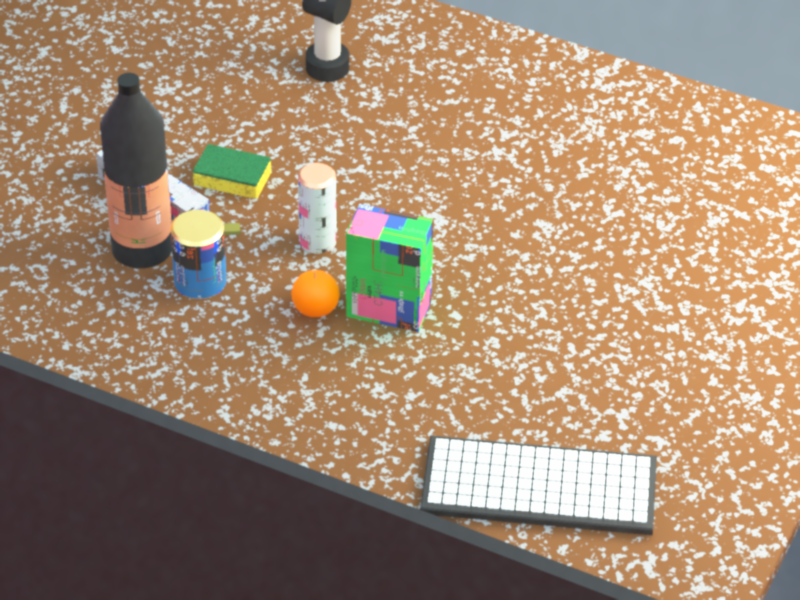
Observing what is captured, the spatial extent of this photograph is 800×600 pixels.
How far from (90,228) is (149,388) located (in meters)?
0.336

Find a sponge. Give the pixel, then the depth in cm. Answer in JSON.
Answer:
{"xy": [232, 171], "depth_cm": 367.1}

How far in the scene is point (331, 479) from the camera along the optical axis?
2.944 metres

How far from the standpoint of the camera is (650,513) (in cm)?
323.1

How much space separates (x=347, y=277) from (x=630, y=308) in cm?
40.5

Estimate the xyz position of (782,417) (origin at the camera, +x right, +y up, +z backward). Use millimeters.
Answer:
(515, -158, -3374)

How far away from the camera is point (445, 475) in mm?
3273

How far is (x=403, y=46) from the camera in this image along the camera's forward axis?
393.3cm

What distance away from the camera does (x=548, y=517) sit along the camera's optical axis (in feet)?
10.578

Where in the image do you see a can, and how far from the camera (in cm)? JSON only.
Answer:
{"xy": [317, 208], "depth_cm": 352.5}

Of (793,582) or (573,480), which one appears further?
(793,582)

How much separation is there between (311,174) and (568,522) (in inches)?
25.37

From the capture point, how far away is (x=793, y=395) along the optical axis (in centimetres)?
340.3

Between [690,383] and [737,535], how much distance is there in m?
0.273

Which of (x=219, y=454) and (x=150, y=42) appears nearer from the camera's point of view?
(x=219, y=454)

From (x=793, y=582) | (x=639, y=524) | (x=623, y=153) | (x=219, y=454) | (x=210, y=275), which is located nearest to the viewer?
(x=219, y=454)

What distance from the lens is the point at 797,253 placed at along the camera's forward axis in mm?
3604

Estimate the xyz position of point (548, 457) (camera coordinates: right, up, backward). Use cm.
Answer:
(19.6, -20.7, -329.8)

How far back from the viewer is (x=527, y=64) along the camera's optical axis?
390.5 centimetres
